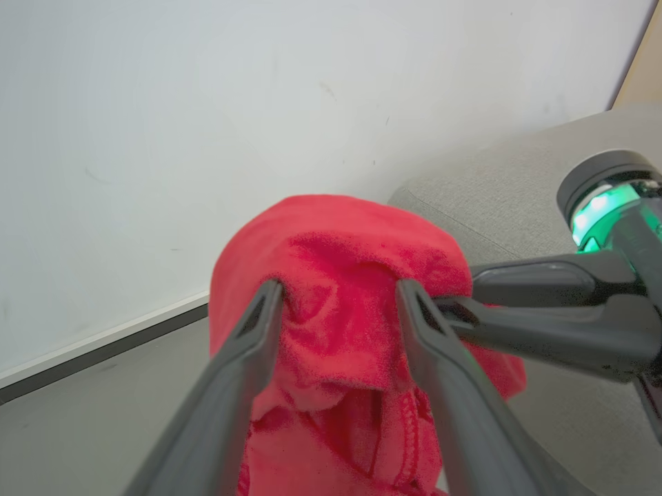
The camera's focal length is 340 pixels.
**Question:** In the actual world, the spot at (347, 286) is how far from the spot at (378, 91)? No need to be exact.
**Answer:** 74 cm

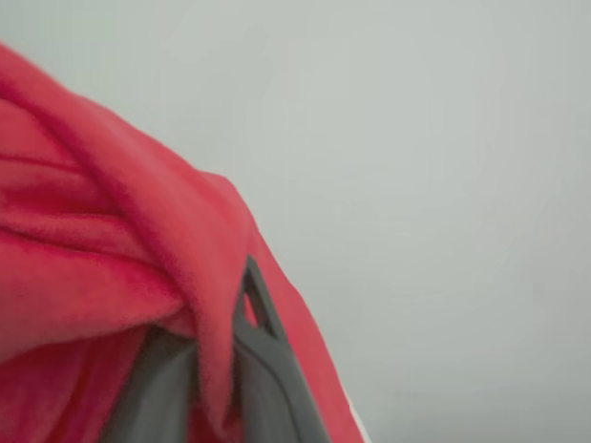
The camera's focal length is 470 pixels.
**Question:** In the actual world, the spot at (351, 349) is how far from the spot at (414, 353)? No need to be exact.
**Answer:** 9 cm

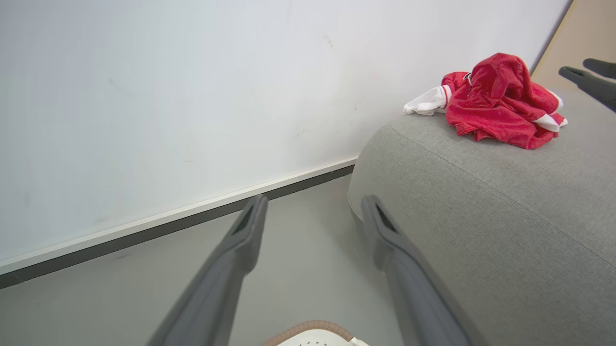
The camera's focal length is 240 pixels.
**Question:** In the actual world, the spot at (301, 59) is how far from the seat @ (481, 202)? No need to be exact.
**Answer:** 46 cm

